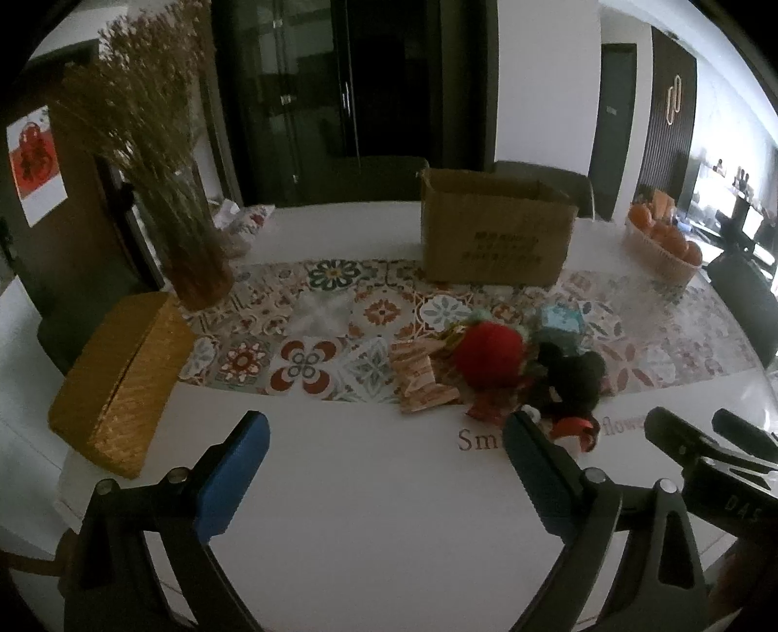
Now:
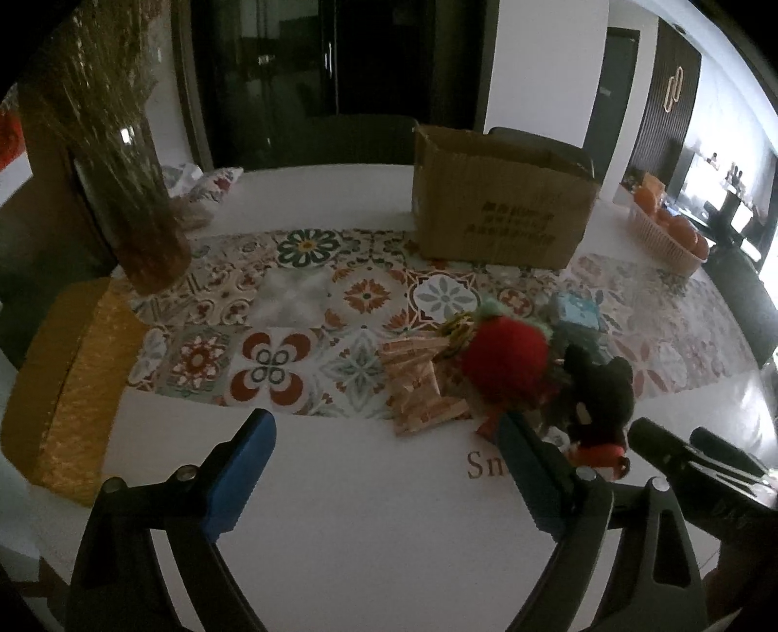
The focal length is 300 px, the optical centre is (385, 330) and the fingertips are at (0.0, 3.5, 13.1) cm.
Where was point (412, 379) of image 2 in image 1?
[413, 371]
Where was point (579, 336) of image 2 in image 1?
[560, 339]
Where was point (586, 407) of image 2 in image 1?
[555, 389]
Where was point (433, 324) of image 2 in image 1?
[435, 333]
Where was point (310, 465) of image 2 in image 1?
[332, 438]
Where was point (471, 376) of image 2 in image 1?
[463, 371]
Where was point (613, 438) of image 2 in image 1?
[578, 412]
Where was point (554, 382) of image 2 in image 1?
[531, 374]
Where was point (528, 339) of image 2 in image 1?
[507, 339]
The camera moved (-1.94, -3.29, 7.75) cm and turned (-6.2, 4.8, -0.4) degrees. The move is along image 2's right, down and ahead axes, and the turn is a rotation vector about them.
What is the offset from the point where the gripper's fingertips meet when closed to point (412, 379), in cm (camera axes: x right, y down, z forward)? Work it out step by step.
In image 1: (413, 371)
Lens distortion: small
With the camera's turn undone = (413, 371) rotated by (6.2, -4.8, 0.4) degrees = (387, 338)
Shift in y = 338 − 379 = -41 px
Pixels from centre = 338 − 330 = 8 px
Depth = (focal length × move down − pixels from centre × move ahead) / shift = (300 × (-3.29) − 8 × 7.75) / (-41) = (-987 − 62) / (-41) = -1049 / (-41) = 25.6 cm
Right of the camera = (x − centre x) × depth / focal length = (412 − 385) × 25.6 / 300 = 2.3 cm
Down from the camera = (y − centre y) × depth / focal length = (379 − 330) × 25.6 / 300 = 4.2 cm
Offset = (right, down, depth) − fingertips = (2.3, 4.2, 25.6) − (0.0, 3.5, 13.1) = (2.3, 0.7, 12.5) cm
Would the fingertips close on that exact spot? no
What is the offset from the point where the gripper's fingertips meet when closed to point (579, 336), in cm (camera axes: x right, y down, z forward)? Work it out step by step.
In image 1: (560, 339)
Lens distortion: too large to triangulate
Estimated depth ≈ 28.6 cm
Right of the camera ≈ 21.8 cm
Down from the camera ≈ 0.7 cm
Offset = (right, down, depth) − fingertips = (21.8, 0.7, 28.6) − (0.0, 3.5, 13.1) = (21.8, -2.8, 15.5) cm
Would the fingertips close on that exact spot? no
